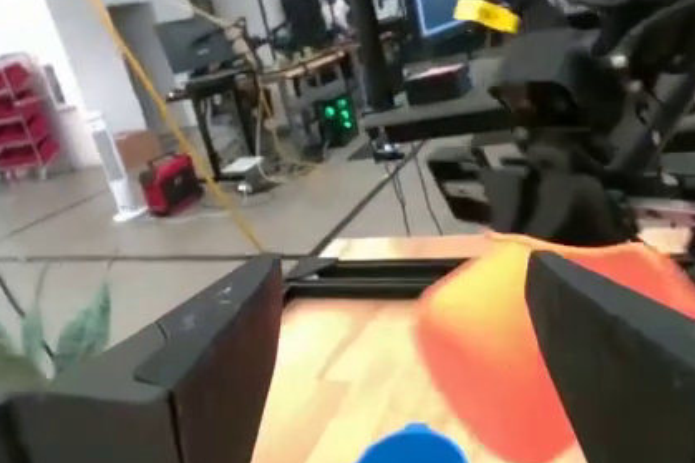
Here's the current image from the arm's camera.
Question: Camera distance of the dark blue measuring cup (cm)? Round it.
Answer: Estimated at 39 centimetres.

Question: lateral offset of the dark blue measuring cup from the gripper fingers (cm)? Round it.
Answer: My estimate is 3 centimetres to the right.

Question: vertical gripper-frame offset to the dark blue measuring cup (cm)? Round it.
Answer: About 26 centimetres down.

